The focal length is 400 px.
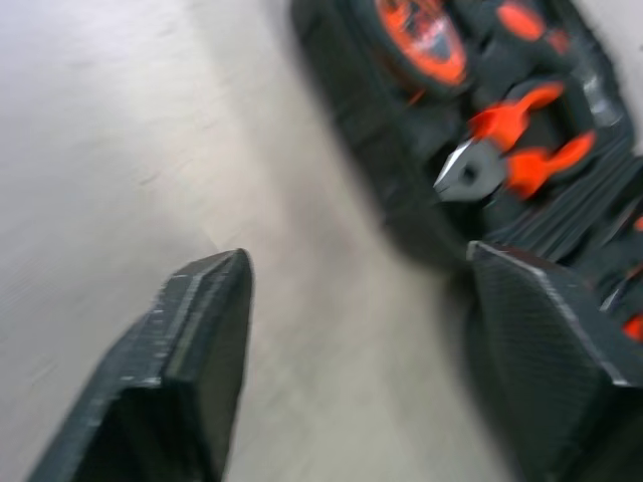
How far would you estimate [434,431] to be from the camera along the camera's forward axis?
0.420ft

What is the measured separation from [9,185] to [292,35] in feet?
0.358

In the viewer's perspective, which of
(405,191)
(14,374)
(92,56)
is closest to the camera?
(14,374)

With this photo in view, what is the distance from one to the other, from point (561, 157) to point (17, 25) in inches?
8.66

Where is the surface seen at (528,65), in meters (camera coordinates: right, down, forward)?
(0.104, -0.090, 0.201)

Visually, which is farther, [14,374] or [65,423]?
[14,374]

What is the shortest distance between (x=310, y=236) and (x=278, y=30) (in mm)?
82

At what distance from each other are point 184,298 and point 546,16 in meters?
0.263

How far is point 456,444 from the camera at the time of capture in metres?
0.131

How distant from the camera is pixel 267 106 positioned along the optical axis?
5.28 inches

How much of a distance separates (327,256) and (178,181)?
0.050 m

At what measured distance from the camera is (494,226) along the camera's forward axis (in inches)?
5.87

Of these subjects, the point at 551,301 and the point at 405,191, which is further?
the point at 405,191

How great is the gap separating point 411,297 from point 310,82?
88 millimetres

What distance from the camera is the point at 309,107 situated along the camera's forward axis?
144 mm

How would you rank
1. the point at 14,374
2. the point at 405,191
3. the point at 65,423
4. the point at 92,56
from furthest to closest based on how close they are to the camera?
the point at 405,191, the point at 92,56, the point at 14,374, the point at 65,423

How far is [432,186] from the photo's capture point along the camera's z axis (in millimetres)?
139

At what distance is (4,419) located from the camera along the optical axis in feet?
0.254

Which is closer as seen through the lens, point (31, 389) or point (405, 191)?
point (31, 389)

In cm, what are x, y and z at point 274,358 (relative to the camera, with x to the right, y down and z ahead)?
(-1.4, 3.2, 10.9)

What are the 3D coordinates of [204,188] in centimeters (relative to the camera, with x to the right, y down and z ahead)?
(-3.4, -1.5, 11.3)

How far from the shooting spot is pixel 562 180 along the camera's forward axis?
0.627 feet

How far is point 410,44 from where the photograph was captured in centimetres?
15.0
